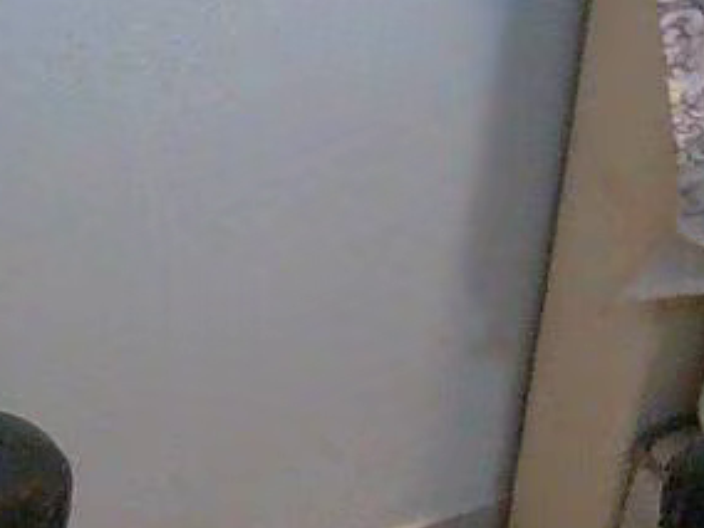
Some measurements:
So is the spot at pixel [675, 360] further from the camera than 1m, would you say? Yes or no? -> No
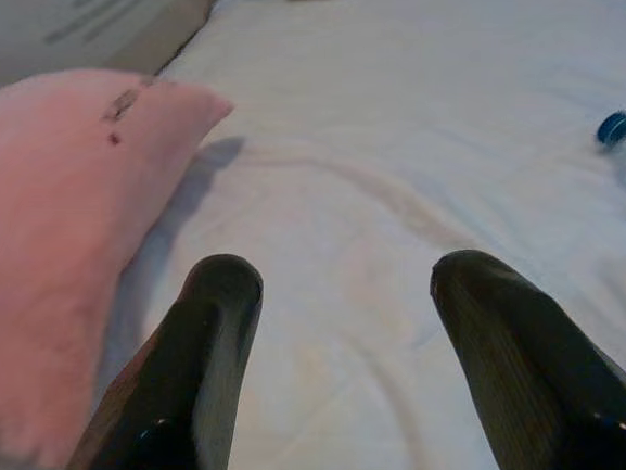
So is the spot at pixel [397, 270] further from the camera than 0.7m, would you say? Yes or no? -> No
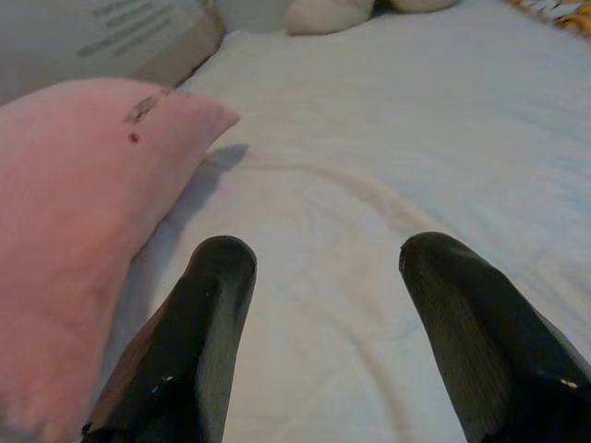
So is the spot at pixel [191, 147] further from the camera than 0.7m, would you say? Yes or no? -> No
